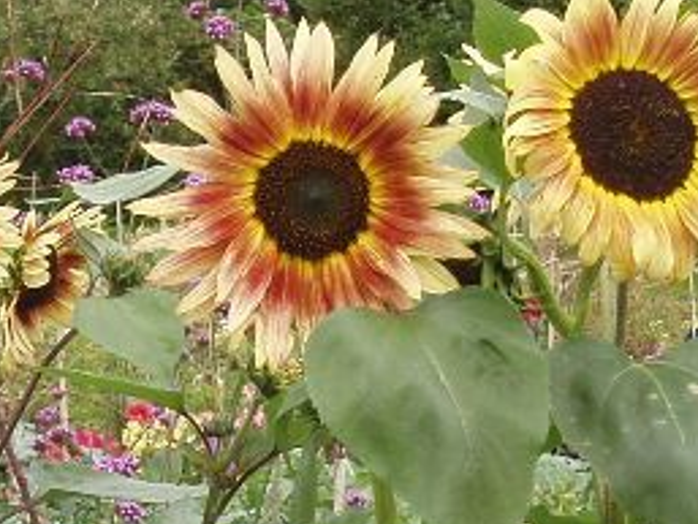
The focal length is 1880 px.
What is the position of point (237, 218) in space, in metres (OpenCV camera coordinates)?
(-0.07, -0.03, 1.16)

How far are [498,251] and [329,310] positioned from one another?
12 centimetres

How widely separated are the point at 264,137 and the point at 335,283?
11 cm

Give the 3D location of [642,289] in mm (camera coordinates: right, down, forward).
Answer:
(1242, 116, 8065)

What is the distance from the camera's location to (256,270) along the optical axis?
3.79 ft

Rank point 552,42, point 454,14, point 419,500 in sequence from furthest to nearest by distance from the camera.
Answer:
point 454,14 > point 552,42 > point 419,500

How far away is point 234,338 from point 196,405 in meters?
2.08

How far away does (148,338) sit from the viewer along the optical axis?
1212mm

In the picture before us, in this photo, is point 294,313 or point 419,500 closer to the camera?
point 419,500

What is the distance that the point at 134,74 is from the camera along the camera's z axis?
57.7 feet

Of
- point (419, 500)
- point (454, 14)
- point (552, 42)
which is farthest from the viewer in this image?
point (454, 14)

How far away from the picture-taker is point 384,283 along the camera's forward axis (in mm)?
1129

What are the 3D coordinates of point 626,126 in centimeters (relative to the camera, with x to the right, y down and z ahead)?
(17, -8, 115)

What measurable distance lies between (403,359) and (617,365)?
0.16 metres

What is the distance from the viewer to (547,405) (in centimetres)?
99

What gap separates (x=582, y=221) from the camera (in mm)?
1138

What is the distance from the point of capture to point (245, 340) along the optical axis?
1.29 m

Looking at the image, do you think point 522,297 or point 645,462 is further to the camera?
point 522,297

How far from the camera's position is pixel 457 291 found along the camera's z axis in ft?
3.50

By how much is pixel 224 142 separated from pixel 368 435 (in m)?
0.28

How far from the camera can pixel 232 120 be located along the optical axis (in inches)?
45.6

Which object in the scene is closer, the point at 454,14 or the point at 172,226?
the point at 172,226

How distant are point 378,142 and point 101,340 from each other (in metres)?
0.21
